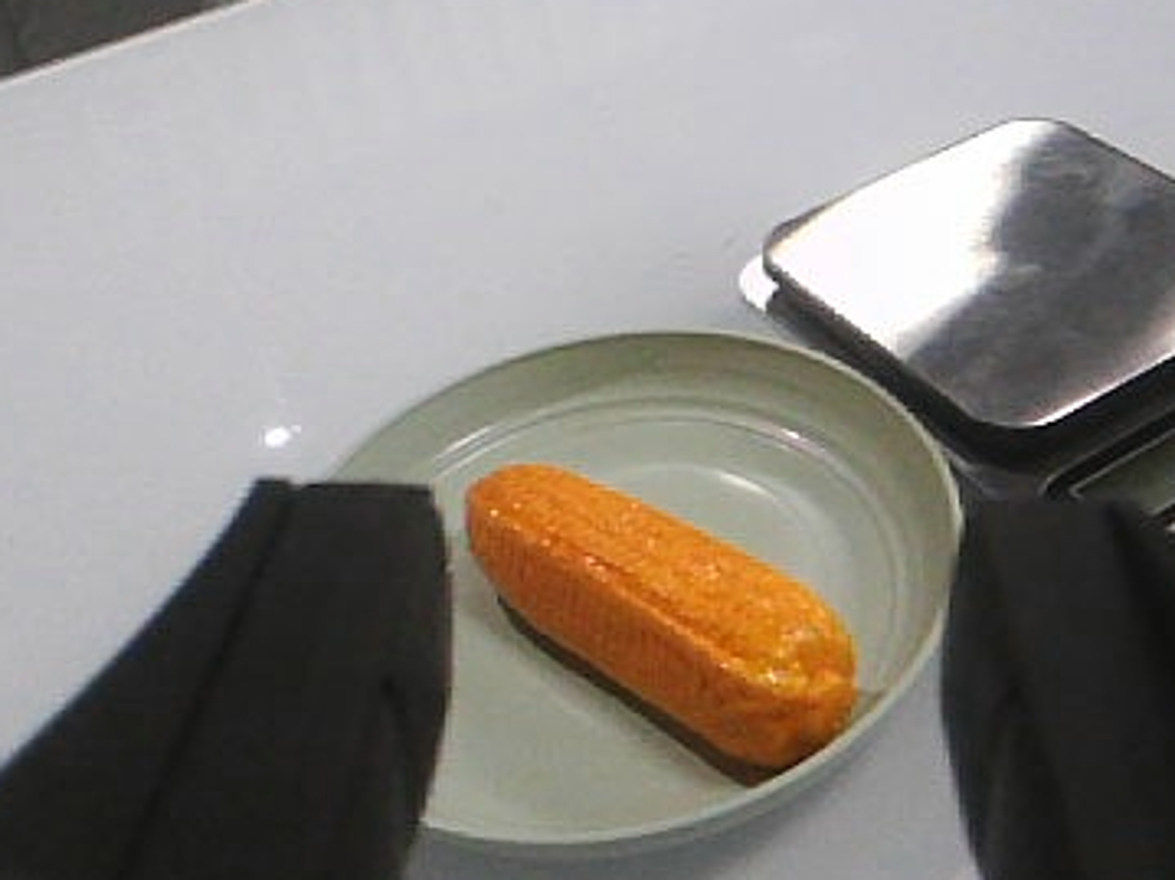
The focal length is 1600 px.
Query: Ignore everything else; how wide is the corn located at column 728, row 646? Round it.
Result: 0.05 meters
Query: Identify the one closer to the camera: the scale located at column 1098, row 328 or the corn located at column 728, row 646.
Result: The corn
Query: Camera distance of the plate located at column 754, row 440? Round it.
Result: 0.51 meters
